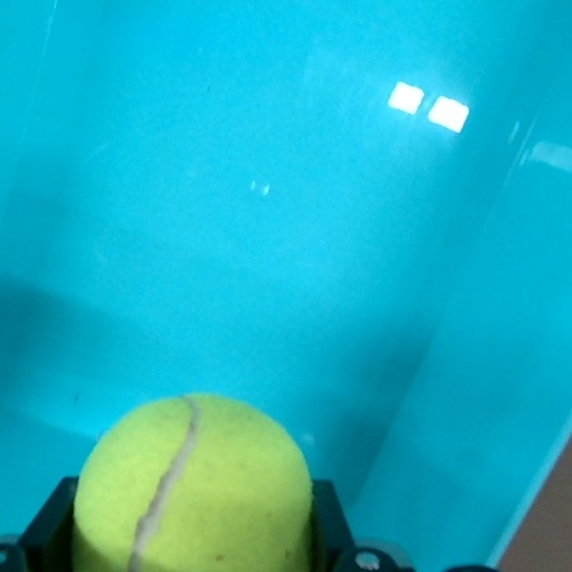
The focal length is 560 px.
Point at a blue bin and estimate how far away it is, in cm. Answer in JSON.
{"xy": [369, 201], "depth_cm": 27.6}
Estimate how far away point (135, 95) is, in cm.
25.5
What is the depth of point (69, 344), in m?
0.288
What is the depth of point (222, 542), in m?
0.126
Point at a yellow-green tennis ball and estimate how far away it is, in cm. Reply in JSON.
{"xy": [194, 499], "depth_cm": 12.8}
